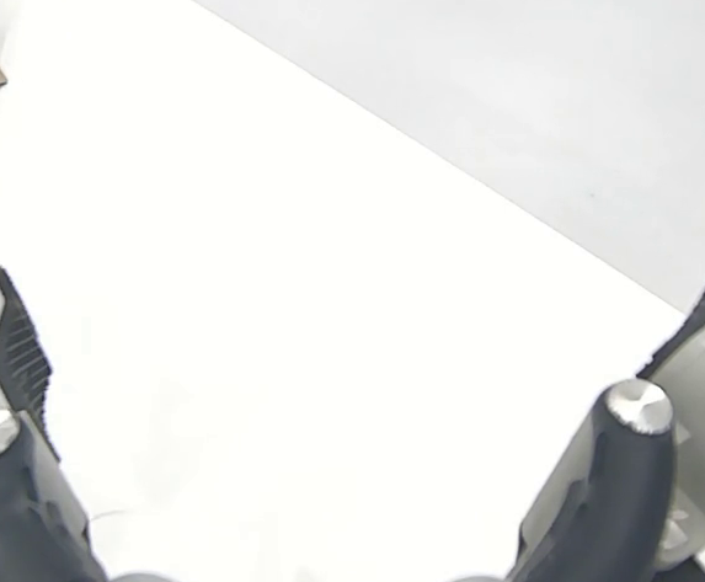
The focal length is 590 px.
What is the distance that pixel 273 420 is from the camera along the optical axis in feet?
1.103

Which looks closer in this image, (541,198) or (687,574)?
(687,574)

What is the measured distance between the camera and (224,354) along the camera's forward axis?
363mm

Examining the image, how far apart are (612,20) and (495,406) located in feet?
4.378

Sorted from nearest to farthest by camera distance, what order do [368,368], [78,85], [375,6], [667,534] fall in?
1. [667,534]
2. [368,368]
3. [78,85]
4. [375,6]

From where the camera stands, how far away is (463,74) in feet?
4.283

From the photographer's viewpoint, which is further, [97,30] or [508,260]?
[97,30]

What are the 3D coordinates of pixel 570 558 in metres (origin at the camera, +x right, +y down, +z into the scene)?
(0.024, 0.029, 0.067)

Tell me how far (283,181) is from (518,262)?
17.6 centimetres

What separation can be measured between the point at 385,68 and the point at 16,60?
951 mm

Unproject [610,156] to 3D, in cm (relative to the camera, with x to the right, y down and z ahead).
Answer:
(50.8, -26.8, 112.1)

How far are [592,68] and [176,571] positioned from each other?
129.1 centimetres

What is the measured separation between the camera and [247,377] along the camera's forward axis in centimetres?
35.2

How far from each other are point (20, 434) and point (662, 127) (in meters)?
1.290

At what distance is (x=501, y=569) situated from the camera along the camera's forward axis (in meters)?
0.275

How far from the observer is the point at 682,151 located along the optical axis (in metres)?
1.095

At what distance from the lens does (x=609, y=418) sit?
77mm

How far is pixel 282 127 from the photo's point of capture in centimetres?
44.6

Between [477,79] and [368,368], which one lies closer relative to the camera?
[368,368]

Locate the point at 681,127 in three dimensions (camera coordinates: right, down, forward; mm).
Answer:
(656, -329, 1123)

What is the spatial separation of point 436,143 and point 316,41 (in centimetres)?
49.6

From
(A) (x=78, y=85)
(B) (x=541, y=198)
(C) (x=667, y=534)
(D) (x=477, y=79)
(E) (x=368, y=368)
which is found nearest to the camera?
(C) (x=667, y=534)

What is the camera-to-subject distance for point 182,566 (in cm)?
30.9
